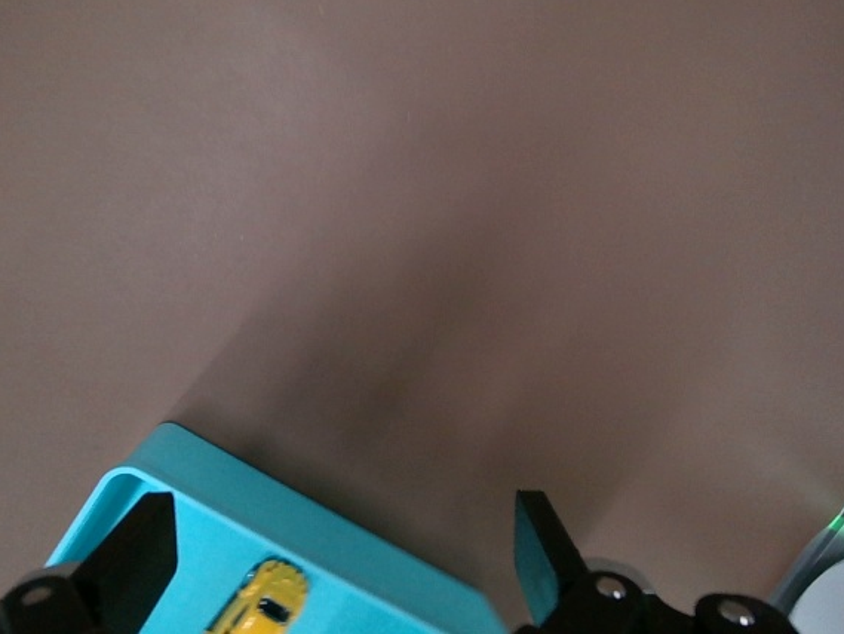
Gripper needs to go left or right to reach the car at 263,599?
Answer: left
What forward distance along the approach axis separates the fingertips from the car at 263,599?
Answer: about 24.2 cm
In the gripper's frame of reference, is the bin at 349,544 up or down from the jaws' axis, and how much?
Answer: down: 14.0 cm
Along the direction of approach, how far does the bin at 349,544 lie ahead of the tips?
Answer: about 22.5 cm
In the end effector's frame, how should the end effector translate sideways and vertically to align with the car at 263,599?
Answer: left: 7.9 cm, down: 19.3 cm
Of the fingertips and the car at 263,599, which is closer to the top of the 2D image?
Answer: the fingertips
